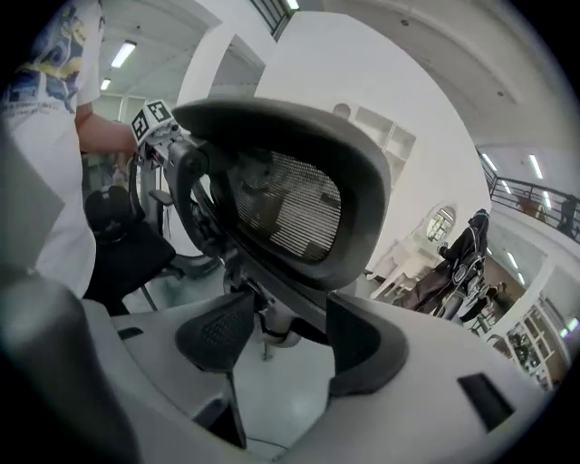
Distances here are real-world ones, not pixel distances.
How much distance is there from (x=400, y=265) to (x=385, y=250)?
37.7 centimetres

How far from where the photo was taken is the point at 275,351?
76.1cm

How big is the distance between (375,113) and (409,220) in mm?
1322

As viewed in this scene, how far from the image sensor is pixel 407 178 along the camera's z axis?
1230mm

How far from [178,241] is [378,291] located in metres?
2.228

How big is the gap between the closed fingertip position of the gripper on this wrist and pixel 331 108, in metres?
1.655

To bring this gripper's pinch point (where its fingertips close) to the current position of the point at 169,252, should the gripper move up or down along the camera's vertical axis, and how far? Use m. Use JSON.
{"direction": "down", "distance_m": 0.076}

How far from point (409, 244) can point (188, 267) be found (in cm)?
244.6

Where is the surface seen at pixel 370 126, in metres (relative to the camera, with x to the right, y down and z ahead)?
(0.899, -1.172, 1.202)

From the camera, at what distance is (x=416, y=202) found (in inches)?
51.95

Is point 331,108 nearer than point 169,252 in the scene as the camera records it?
No

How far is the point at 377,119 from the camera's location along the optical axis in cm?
105.5

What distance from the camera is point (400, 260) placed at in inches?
54.41

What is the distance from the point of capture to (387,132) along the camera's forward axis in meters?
1.166

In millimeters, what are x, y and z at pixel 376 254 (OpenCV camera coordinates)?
(1222, 348, 1751)

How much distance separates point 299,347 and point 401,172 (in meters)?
1.861

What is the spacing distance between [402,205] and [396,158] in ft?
1.914

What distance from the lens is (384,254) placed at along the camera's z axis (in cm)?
171.5

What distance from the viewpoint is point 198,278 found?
986 mm

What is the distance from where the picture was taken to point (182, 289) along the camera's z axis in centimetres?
86.1

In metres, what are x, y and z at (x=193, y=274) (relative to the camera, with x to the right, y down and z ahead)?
(-0.801, 0.366, 0.962)
